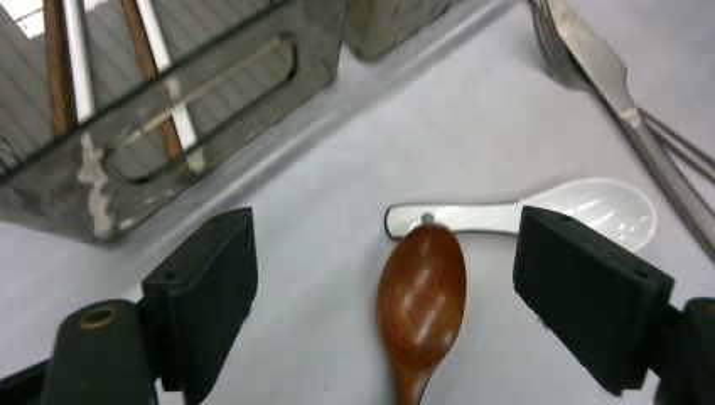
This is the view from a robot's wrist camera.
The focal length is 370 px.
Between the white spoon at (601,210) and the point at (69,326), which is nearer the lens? The point at (69,326).
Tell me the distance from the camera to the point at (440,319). 16.3 centimeters.
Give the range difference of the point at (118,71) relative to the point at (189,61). 7.5 centimeters.
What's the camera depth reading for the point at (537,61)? 23.0 centimeters.
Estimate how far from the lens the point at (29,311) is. 15.4 centimeters.
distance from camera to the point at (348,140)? 19.7 centimeters.
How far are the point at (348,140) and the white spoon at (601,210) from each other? 14.4 centimeters.
